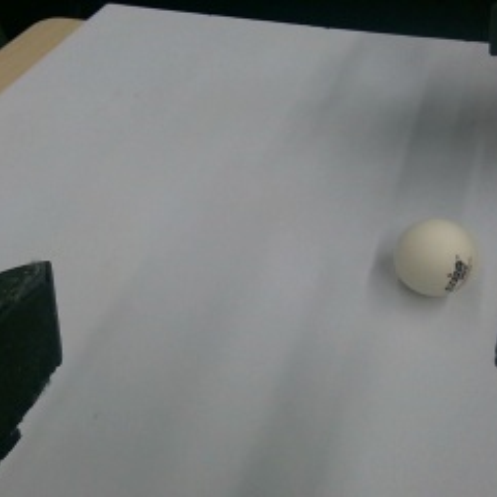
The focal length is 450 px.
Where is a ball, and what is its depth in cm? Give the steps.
Position in the image: (433, 255)
Endpoints: (405, 285), (462, 228)
Span in pixels = sqrt((462 - 405)^2 + (285 - 228)^2) = 81 px
Physical span: about 3.9 cm
Distance from the camera = focal length * physical span / span in pixels = 450 * 3.9 / 81 = 21.7 cm
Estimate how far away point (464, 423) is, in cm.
20.4
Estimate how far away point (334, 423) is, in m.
0.209
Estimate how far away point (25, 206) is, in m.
0.315
